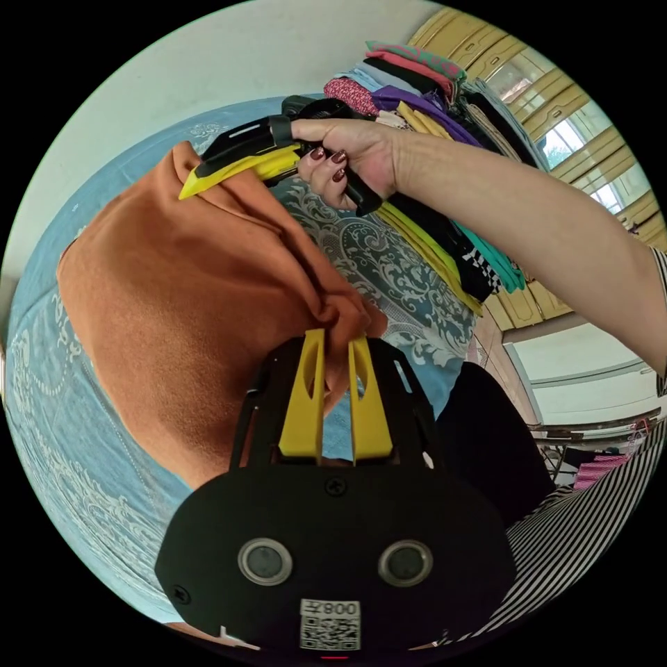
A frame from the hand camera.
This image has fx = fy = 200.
So how far away from us is the spot at (x=407, y=461) in this picture, in cm?
5.7 cm
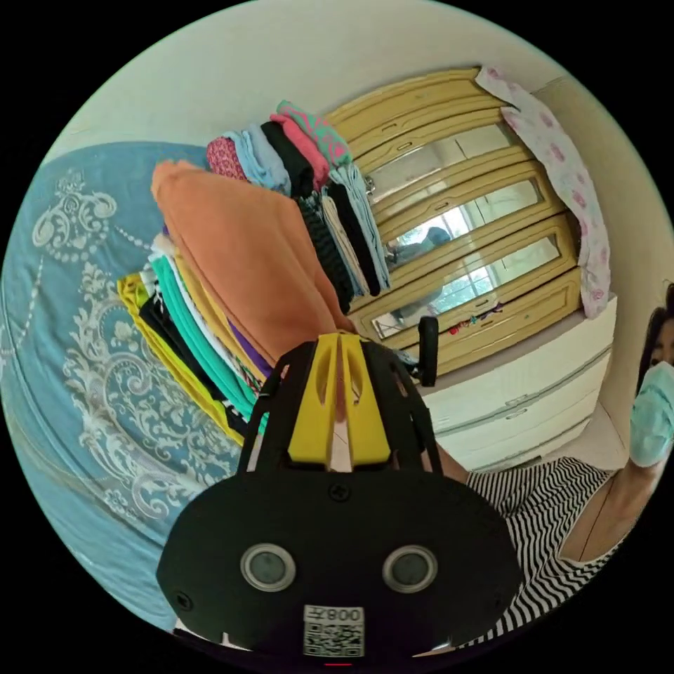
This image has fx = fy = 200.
So how far away from us is the spot at (x=466, y=256) in this picture, in cm?
128.3 cm
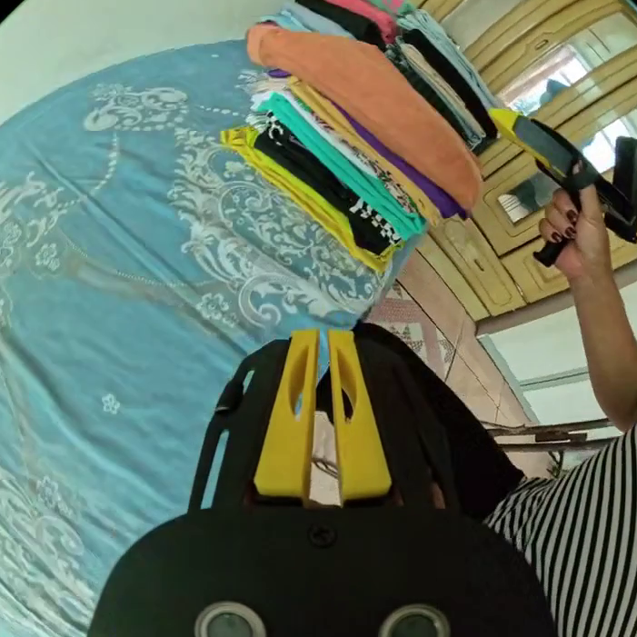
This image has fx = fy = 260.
So how far away from us is the spot at (x=226, y=545) in this picture, in cm?
3.9 cm
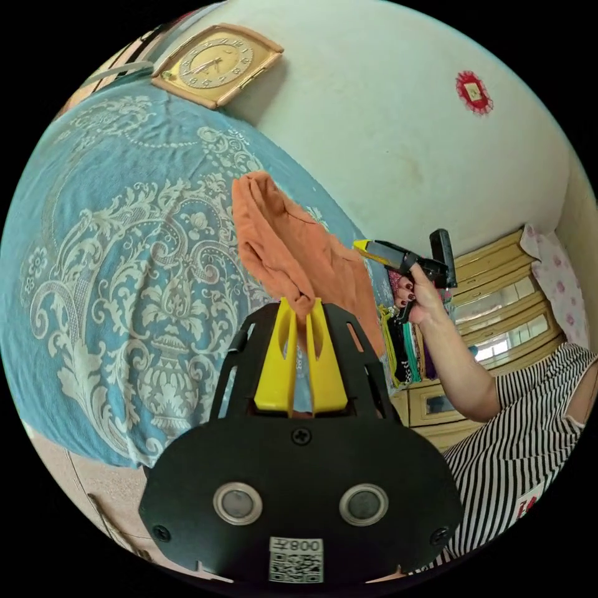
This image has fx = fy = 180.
So how far away from us is the spot at (x=215, y=297) in this picture, in cm?
30.1 cm
